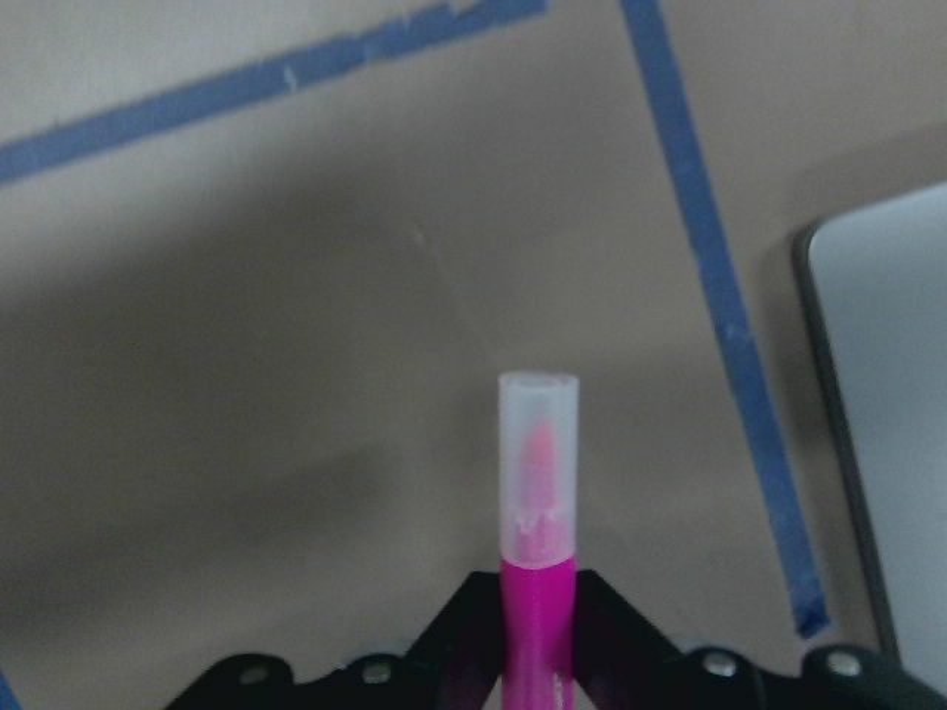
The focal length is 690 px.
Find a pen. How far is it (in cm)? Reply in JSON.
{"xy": [537, 400], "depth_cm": 13.1}
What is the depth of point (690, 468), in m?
0.202
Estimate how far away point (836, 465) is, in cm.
20.3
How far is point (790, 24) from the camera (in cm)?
18.0
